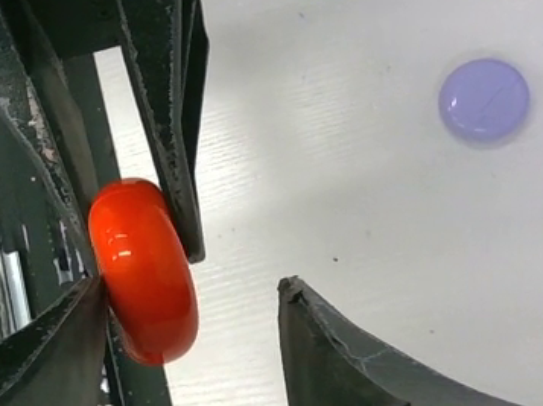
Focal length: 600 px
Q: To reach the case located at (x=143, y=271), which way would the lavender disc need to slide across the image, right or left?
A: Left.
Q: Image-space vertical direction needed to move the case located at (x=143, y=271) onto the lavender disc: up or down?
A: Up.
Q: If the lavender disc stays put, does the case located at (x=143, y=271) need a nudge closer to the camera or farther from the camera to meet it?
A: Farther.
